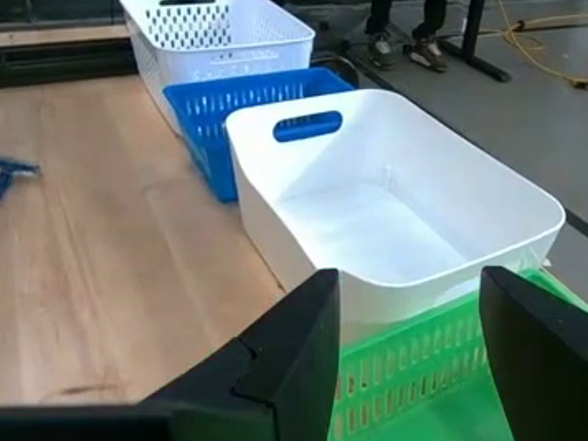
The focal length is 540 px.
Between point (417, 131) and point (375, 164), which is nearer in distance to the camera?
point (417, 131)

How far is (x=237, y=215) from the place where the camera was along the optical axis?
414mm

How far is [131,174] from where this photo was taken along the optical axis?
18.11 inches

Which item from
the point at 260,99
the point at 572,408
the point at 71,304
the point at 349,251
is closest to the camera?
the point at 572,408

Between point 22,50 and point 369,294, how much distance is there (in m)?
0.564

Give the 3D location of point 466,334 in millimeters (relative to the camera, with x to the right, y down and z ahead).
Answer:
(88, 58, 267)

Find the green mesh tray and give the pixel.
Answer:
(448,392)

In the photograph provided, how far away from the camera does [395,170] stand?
16.65 inches

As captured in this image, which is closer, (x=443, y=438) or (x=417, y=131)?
(x=443, y=438)

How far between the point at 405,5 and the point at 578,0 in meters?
2.160

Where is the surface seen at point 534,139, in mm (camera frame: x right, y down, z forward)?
(1135, -382, 2392)

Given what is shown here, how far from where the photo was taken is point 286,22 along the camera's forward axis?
0.546 m

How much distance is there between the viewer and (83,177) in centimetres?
45.4

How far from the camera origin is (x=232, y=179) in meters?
0.415

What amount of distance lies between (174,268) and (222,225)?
0.178 ft

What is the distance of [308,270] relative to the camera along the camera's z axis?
0.293 metres

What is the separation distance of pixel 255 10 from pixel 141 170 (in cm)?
26.4

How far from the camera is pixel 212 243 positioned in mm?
386
